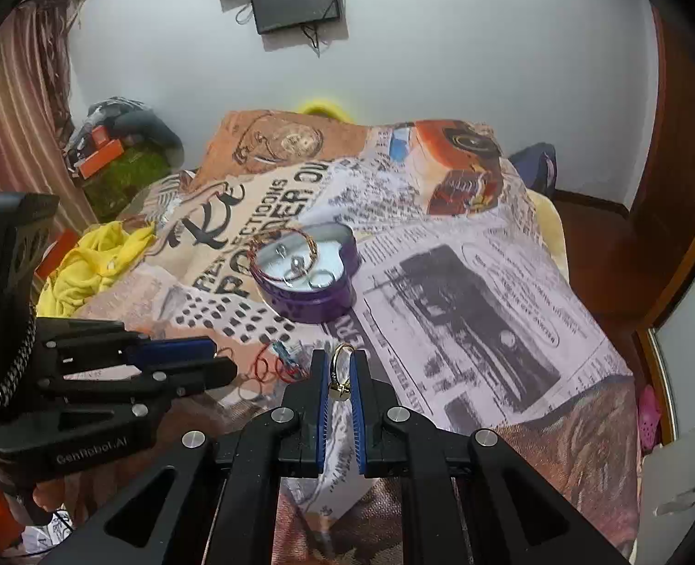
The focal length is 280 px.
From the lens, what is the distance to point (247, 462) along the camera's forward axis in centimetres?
5.5

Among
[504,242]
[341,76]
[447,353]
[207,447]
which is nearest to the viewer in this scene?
[207,447]

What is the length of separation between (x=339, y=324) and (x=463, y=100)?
141.3 centimetres

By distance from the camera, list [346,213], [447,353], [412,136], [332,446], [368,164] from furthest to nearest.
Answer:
[412,136] → [368,164] → [346,213] → [447,353] → [332,446]

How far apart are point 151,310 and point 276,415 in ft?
0.74

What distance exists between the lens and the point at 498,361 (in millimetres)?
168

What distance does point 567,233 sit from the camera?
120.2cm

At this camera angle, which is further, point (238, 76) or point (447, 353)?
point (238, 76)

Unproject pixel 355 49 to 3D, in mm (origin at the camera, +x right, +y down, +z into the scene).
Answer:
(55, -1093, 998)

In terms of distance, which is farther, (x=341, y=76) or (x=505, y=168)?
(x=341, y=76)

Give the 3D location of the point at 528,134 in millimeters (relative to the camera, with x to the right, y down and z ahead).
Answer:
(979, -792, 1142)

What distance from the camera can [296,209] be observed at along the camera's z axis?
0.34 metres

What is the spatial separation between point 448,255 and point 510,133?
1415 millimetres

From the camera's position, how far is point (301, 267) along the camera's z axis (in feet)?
0.82

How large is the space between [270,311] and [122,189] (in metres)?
1.58

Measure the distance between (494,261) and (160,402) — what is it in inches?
10.88

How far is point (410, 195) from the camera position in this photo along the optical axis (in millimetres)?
355

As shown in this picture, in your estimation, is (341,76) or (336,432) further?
(341,76)

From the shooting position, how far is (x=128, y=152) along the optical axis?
111.4cm

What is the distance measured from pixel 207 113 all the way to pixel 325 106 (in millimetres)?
685

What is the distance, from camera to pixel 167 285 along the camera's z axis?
0.830 ft

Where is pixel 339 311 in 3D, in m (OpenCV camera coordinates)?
(-0.006, 0.023, 0.224)

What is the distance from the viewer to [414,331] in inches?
7.90
